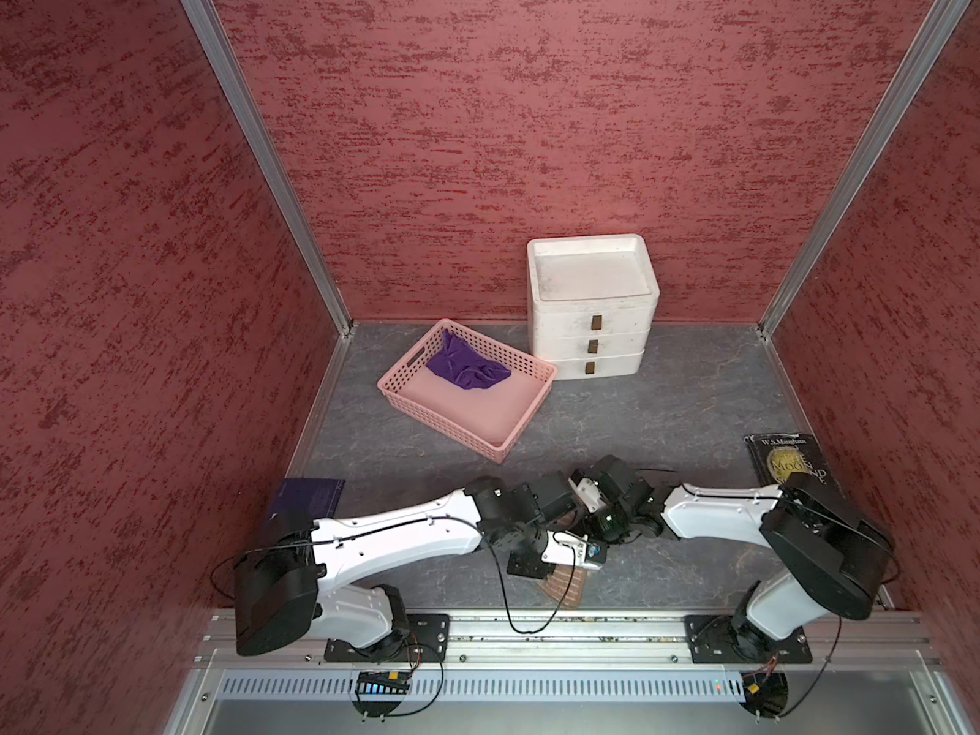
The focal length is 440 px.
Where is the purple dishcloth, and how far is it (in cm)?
(459, 363), 110.0 cm
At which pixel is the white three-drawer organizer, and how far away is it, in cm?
(589, 327), 97.8 cm
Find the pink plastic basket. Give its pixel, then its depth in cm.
(490, 420), 103.9 cm
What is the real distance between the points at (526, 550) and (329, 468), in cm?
54.3
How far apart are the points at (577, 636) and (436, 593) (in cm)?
26.0
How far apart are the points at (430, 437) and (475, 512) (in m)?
0.509
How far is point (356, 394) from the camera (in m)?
1.083
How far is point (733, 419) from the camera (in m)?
1.050
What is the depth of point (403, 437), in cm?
100.7
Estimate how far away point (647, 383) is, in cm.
111.3
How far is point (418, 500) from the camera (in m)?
0.915
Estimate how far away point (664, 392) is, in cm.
109.6
